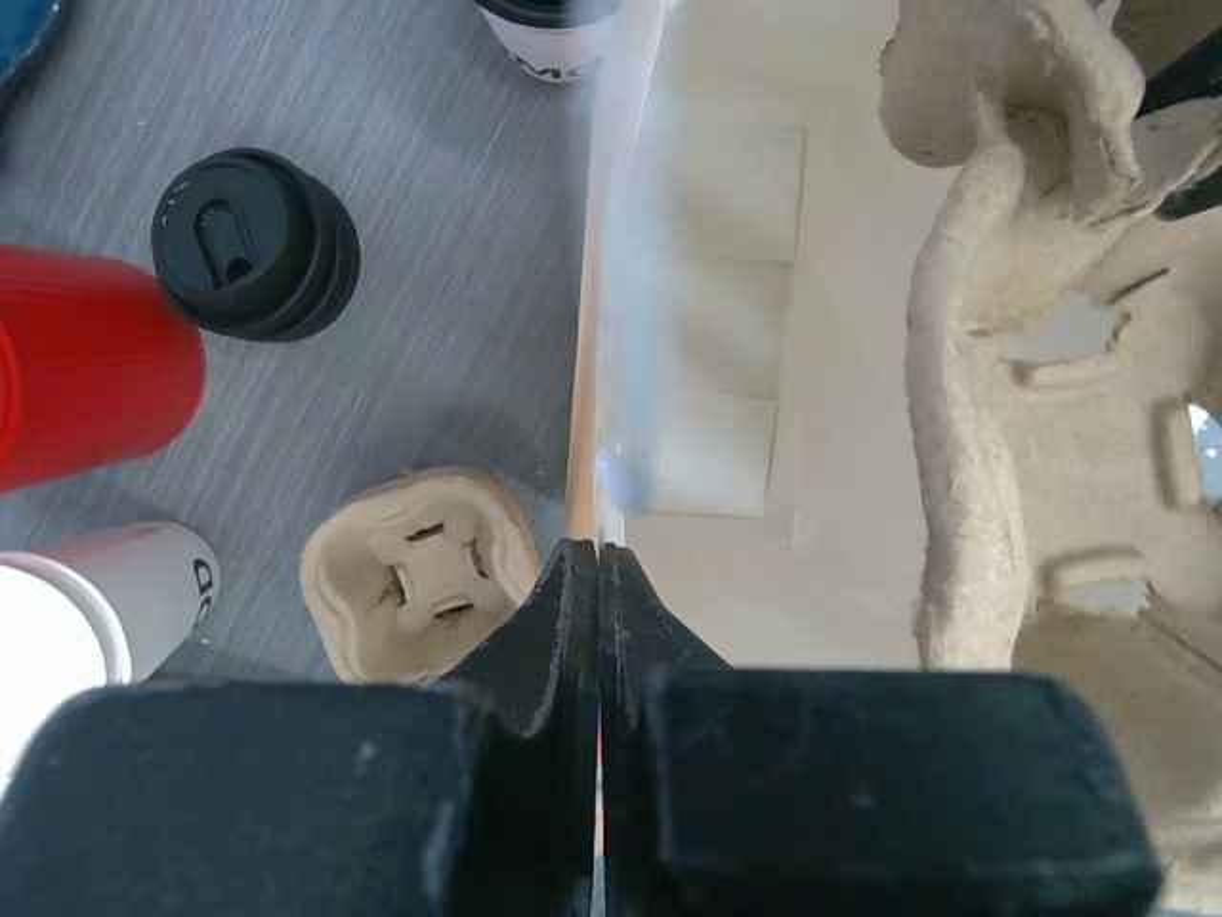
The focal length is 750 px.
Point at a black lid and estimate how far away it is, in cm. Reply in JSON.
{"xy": [256, 249], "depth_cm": 33.6}
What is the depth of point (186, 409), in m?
0.384
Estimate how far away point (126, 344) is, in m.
0.327
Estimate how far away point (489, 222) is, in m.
0.386
